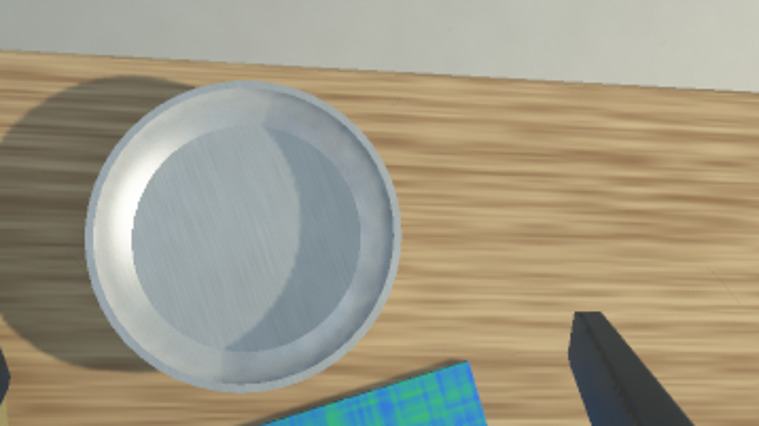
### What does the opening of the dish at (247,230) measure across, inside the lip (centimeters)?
about 9.6cm

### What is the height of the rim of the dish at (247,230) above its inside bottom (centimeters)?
about 1.6cm

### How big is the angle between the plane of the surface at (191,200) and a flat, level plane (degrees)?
about 0°

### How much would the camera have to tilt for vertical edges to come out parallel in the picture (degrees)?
about 78°

